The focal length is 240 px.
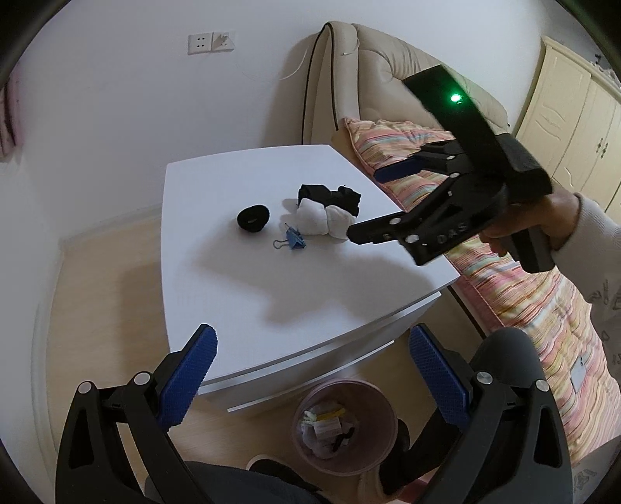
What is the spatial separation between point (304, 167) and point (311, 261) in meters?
0.22

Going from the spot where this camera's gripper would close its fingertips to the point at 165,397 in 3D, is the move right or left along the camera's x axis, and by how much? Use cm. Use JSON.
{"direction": "left", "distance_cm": 5.1}

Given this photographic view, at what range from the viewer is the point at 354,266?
264mm

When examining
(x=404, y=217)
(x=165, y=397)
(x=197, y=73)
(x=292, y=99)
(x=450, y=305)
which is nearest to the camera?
(x=165, y=397)

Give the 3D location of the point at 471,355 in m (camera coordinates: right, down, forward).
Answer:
(0.384, 0.227, 0.455)

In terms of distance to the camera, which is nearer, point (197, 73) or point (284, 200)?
point (284, 200)

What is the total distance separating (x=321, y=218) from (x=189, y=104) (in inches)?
32.51

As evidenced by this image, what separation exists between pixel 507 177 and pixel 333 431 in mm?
608

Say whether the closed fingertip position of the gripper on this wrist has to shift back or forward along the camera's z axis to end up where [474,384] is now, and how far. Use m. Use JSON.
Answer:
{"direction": "back", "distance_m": 0.069}

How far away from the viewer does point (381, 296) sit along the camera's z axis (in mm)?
243

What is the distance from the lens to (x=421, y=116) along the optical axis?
0.76 meters

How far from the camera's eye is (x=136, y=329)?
0.60 meters

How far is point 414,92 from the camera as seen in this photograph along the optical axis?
0.10 meters

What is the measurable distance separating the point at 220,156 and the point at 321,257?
0.30 meters

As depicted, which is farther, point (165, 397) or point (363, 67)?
point (363, 67)

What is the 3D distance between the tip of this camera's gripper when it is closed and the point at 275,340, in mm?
78

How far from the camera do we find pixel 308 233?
273 mm

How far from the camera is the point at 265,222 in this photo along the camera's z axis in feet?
0.89

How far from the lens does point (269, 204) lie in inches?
12.33

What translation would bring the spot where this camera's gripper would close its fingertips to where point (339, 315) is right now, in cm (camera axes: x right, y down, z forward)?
(2.4, 1.6, 9.0)

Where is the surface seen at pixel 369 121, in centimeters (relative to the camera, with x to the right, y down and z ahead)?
(18.5, -46.7, 68.1)

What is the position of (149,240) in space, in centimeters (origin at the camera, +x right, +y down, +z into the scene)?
(-70.1, -9.4, 84.2)

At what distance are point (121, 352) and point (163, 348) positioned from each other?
16.9 centimetres

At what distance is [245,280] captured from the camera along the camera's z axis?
0.23 m

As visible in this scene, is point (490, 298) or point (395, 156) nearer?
point (490, 298)

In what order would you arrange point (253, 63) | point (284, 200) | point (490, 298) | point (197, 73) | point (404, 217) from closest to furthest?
point (404, 217) < point (284, 200) < point (490, 298) < point (197, 73) < point (253, 63)

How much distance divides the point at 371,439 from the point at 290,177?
1.904 ft
